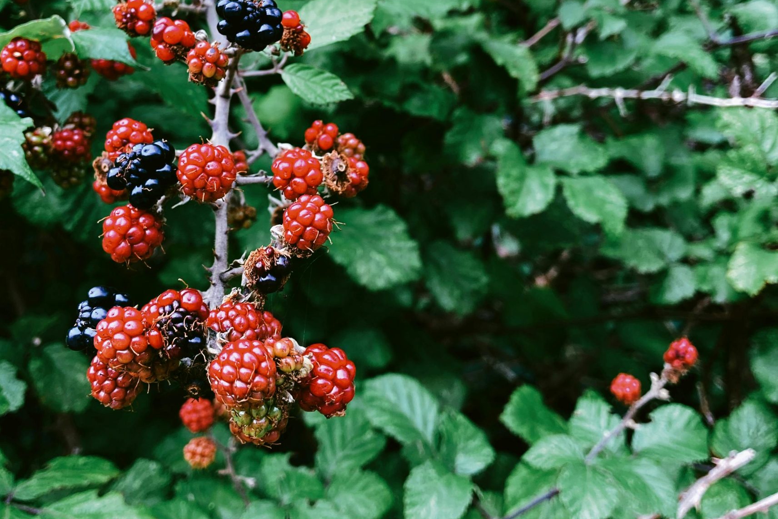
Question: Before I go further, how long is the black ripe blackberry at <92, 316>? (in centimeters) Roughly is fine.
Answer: 2 cm

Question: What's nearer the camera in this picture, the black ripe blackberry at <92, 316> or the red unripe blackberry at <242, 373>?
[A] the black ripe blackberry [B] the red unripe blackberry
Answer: [B]

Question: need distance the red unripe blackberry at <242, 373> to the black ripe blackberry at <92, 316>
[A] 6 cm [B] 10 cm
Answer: [A]

